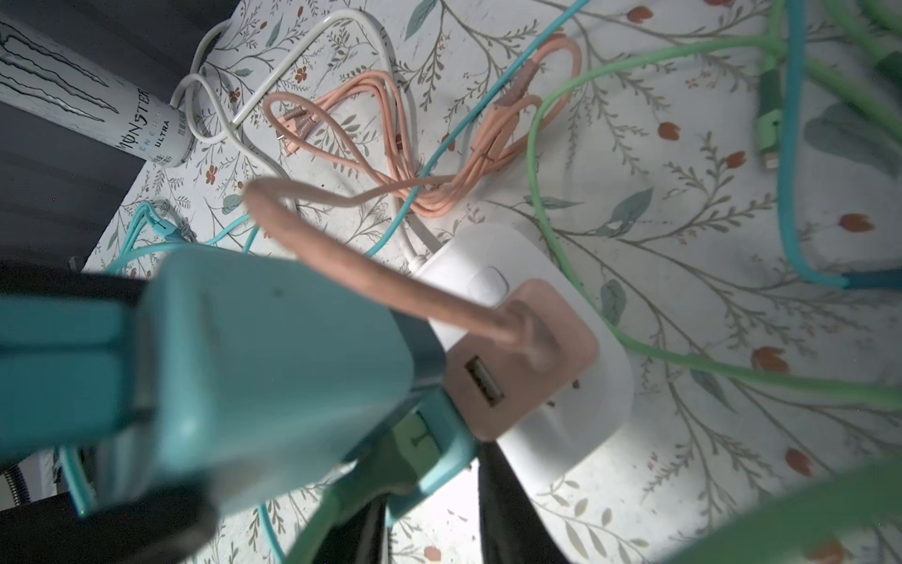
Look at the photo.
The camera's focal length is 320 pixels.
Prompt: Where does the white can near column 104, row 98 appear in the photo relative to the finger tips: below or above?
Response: above

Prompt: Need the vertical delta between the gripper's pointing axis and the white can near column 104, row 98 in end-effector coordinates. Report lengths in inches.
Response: 3.6 inches up

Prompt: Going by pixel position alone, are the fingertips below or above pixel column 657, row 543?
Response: above

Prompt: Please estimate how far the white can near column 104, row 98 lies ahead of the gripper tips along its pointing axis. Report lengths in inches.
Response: around 9.3 inches

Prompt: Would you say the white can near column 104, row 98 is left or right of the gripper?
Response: left

